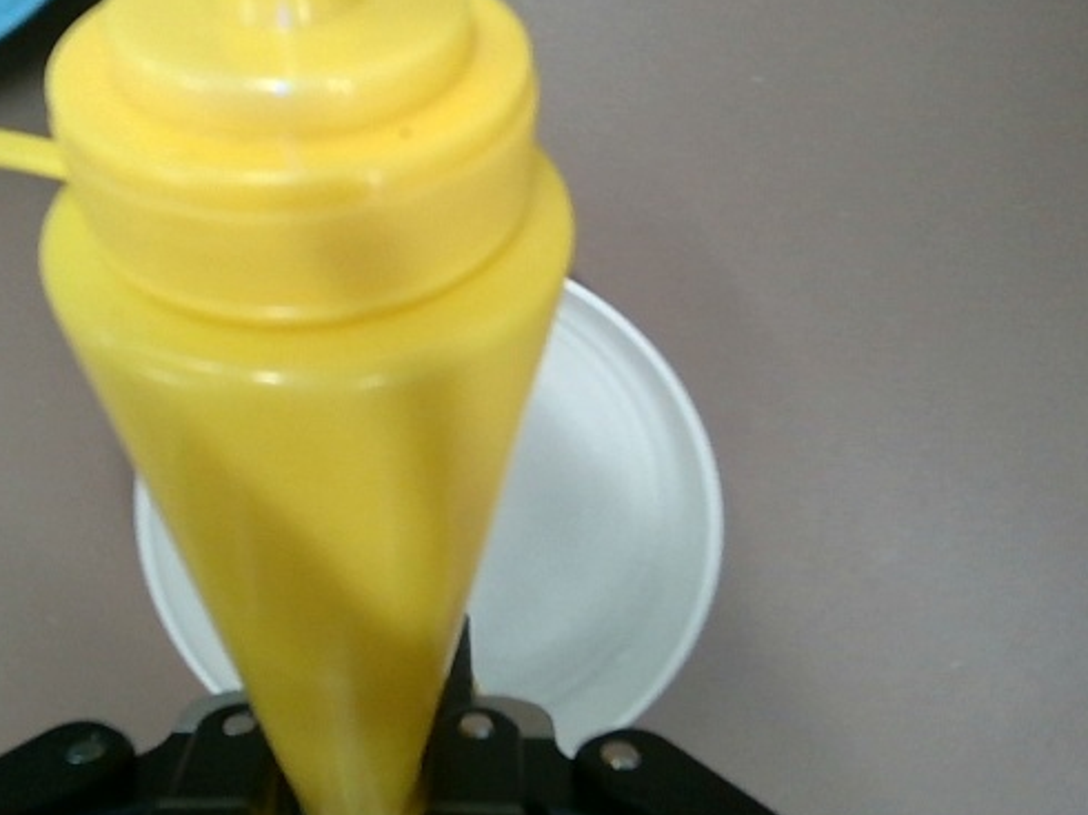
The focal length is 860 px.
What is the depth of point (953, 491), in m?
0.302
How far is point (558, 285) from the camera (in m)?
0.075
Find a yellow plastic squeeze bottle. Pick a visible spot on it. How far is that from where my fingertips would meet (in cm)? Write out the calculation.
Where the fingertips would meet: at (384, 663), depth: about 16.4 cm
Yellow plastic squeeze bottle: at (309, 229), depth: about 5.9 cm
Forward = object depth - fingertip depth = 5.9 - 16.4 = -10.5 cm
Right of the fingertips: about 0.2 cm
Down from the fingertips: about -6.8 cm
Total distance = sqrt(forward^2 + right^2 + down^2) = sqrt((-10.5)^2 + 0.2^2 + (-6.8)^2) = 12.5 cm
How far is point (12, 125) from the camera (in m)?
0.304
